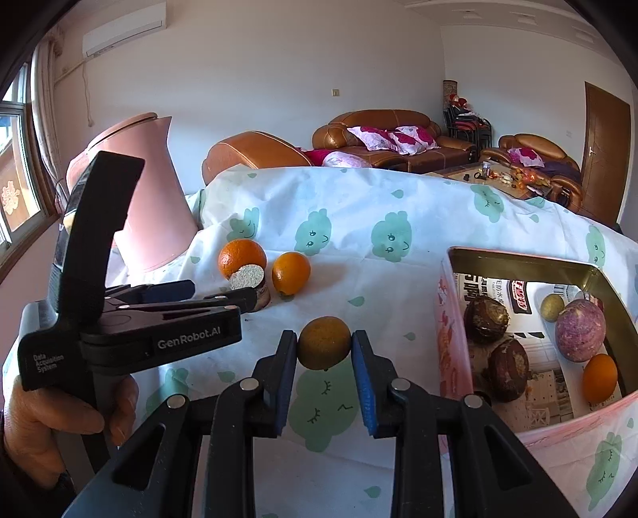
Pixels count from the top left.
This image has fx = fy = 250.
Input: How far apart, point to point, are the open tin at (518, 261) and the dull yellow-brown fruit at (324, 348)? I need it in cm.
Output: About 19 centimeters
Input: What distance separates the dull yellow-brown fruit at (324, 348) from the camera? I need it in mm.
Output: About 108 millimeters
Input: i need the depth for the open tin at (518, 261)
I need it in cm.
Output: About 17 centimeters
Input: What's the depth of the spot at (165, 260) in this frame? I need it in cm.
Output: About 30 centimeters
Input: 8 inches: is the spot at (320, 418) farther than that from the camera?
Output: No
